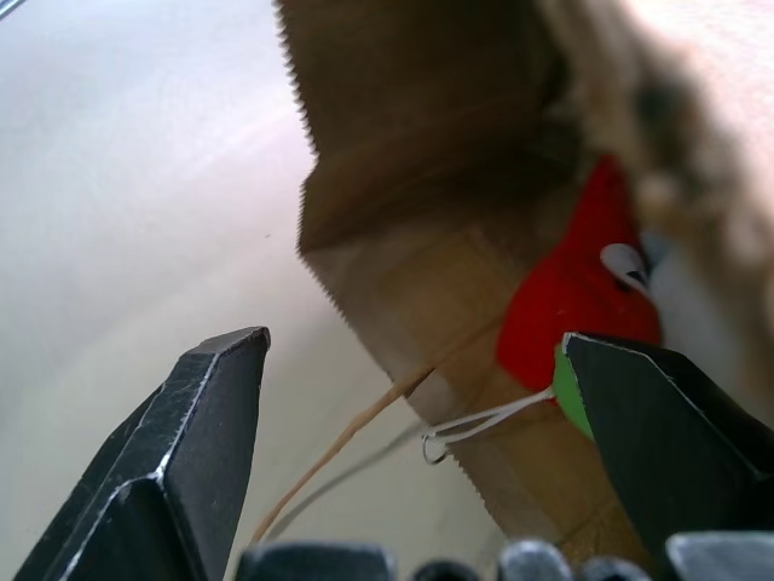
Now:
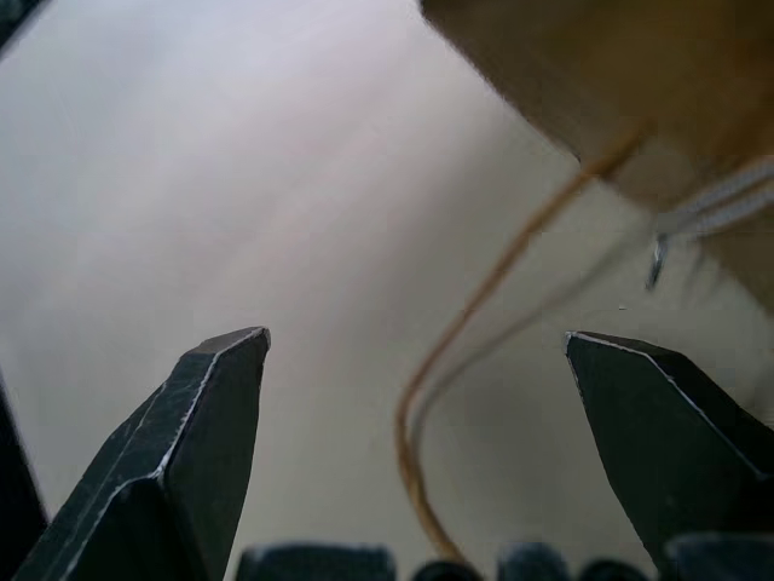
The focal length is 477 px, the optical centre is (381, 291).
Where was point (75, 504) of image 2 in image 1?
on the gripper
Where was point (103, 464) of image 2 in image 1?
on the gripper
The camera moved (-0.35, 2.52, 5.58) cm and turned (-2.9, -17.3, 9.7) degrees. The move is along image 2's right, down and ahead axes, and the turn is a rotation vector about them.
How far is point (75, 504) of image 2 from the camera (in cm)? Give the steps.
Match in image 1: it moves with the camera, so can't triangulate
Estimated depth ≈ 5.5 cm
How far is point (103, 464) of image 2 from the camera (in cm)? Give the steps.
Match in image 1: it moves with the camera, so can't triangulate
Estimated depth ≈ 5.8 cm
